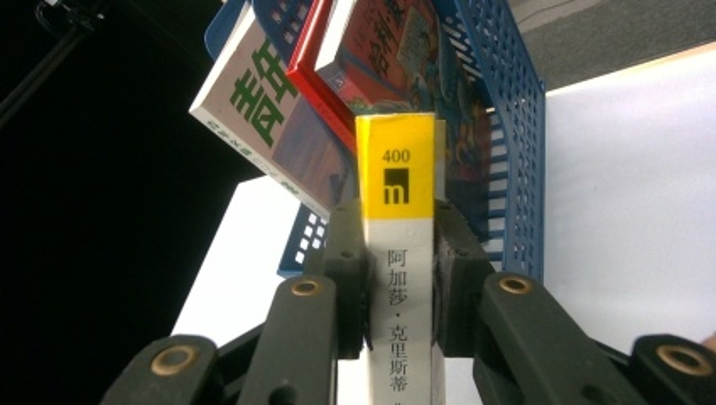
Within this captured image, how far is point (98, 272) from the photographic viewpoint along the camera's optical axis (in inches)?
50.56

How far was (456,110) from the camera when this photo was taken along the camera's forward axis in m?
0.361

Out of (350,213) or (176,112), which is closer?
(350,213)

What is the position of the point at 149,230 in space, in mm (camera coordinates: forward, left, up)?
(1428, 815, -106)

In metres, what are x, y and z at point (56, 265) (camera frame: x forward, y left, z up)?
(1.195, 0.989, -0.206)

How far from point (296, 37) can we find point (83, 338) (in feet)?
4.541

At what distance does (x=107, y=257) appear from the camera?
1309 millimetres

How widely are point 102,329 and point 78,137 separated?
0.679 meters

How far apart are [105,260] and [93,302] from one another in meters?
0.147

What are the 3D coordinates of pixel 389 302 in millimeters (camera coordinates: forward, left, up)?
(86, -7, -23)

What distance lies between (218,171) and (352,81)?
1.602m

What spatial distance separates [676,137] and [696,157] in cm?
2.6

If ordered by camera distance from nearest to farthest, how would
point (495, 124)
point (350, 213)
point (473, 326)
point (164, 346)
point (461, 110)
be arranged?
point (164, 346)
point (473, 326)
point (350, 213)
point (461, 110)
point (495, 124)

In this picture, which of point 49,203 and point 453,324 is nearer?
point 453,324

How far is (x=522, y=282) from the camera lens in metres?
0.071

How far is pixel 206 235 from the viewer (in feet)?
5.327

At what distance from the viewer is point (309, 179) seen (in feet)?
1.167

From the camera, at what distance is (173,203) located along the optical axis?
1511 mm

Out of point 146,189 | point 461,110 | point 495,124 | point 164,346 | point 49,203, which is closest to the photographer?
point 164,346

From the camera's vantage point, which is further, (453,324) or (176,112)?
(176,112)

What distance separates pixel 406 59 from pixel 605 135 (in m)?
0.217

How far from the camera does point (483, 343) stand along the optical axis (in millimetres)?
74

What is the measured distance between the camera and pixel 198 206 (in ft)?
5.247
